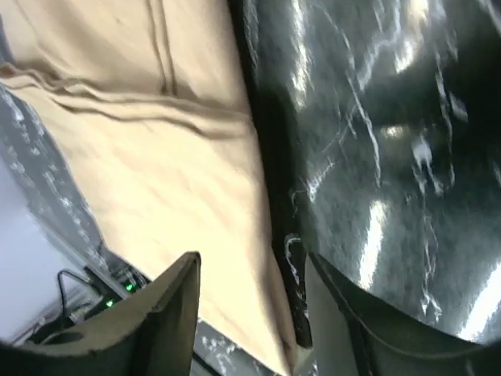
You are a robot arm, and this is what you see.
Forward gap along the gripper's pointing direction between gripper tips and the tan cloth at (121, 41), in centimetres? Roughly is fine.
9cm

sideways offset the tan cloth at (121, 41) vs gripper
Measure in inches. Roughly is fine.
Left 2in

